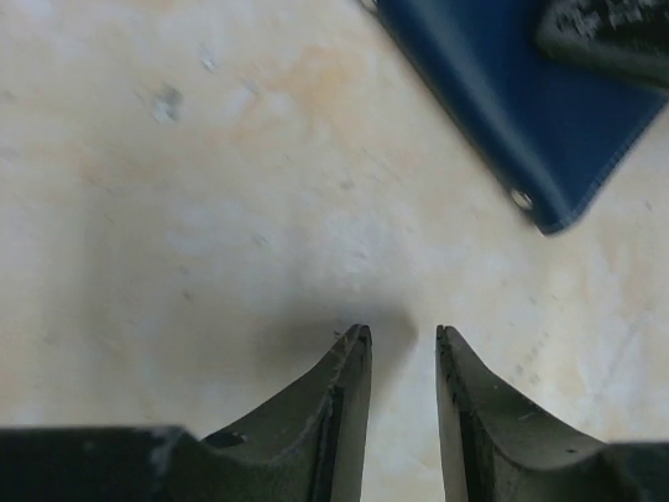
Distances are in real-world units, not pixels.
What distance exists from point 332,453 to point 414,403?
70 millimetres

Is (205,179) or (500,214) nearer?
(205,179)

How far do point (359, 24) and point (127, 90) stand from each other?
63 mm

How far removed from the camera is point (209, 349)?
142 millimetres

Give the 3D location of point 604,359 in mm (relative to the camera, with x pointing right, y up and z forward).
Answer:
(100, -40, 187)

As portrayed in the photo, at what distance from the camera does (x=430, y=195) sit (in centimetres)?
16.0

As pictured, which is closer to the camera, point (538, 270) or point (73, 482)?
point (73, 482)

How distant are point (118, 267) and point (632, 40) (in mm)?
140

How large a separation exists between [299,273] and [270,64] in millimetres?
56

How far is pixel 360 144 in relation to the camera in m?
0.152

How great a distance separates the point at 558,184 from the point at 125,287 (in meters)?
0.125

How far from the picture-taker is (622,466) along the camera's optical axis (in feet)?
0.119

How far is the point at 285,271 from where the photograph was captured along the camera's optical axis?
14.7cm

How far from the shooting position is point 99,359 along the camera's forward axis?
0.134m

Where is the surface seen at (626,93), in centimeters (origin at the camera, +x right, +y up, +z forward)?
(9.5, 5.2, 16.5)

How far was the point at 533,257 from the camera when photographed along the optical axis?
17.4 cm

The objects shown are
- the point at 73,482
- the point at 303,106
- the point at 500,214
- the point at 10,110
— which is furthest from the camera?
the point at 500,214

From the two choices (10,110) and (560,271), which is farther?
(560,271)

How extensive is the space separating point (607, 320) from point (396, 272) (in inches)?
3.52

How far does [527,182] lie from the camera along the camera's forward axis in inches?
6.18

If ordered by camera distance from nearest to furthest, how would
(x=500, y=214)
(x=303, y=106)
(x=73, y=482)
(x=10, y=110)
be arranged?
(x=73, y=482), (x=10, y=110), (x=303, y=106), (x=500, y=214)

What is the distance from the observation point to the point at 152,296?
0.450ft

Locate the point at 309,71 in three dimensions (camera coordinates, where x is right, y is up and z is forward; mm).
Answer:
(-6, 48, 146)
